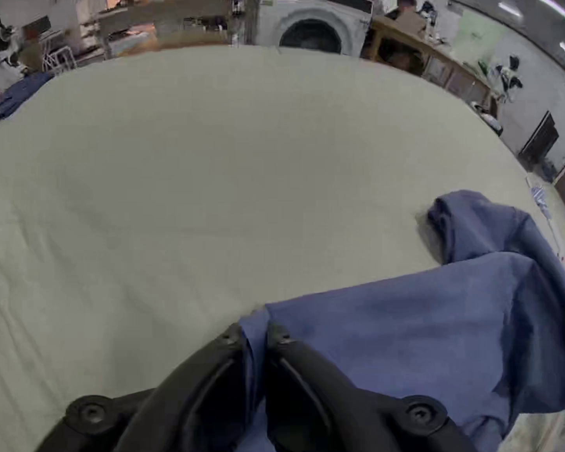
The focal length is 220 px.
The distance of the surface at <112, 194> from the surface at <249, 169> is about 13 cm.
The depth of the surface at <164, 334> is 11 cm.
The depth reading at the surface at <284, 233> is 17 cm.
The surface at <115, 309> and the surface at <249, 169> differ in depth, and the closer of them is the surface at <115, 309>.
